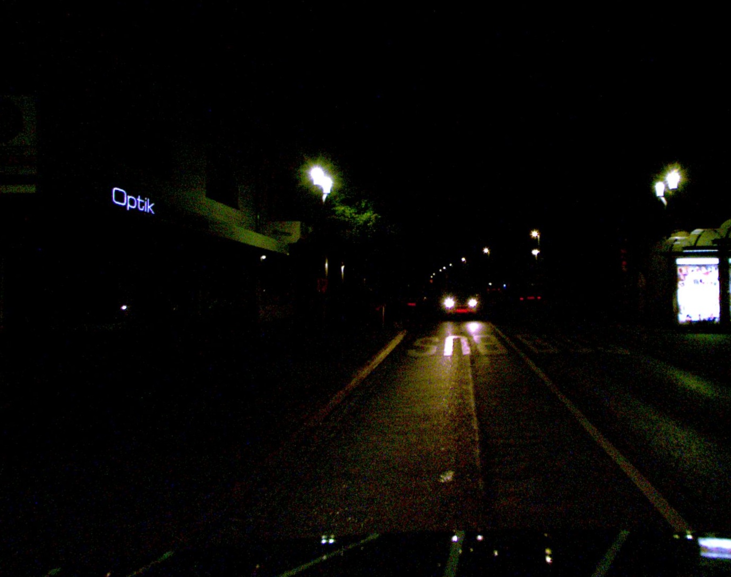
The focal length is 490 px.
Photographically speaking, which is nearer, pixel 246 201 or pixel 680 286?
pixel 680 286

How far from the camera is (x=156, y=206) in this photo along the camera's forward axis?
1158 cm

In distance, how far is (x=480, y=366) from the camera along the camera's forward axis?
9.55 metres

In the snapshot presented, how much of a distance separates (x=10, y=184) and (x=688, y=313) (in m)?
14.2

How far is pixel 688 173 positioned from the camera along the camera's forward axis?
126ft

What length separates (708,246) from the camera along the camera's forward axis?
35.8 feet

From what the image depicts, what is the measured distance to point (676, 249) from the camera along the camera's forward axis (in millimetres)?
12274

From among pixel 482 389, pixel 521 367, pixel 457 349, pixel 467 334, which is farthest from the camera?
pixel 467 334

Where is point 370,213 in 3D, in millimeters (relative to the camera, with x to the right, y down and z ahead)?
(240, -2668, 17523)

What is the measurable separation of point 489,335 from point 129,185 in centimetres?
1034

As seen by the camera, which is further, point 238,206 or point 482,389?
point 238,206

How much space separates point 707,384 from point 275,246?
1440 cm

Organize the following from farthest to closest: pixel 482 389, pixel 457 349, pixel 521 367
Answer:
pixel 457 349 > pixel 521 367 > pixel 482 389

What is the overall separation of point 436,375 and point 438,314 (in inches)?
678

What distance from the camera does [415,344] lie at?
1371 cm

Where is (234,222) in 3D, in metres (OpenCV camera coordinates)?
(-4.34, -2.24, 17.89)

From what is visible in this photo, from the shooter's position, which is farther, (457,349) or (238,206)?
(238,206)

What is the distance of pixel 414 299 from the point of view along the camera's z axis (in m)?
30.8

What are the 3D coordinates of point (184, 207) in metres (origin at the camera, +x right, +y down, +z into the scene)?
(-4.92, -2.27, 14.90)

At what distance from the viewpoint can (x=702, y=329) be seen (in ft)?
39.7

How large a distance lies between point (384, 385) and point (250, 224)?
40.5 ft

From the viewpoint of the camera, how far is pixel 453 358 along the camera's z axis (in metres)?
10.7

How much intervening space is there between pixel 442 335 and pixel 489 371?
22.2 feet
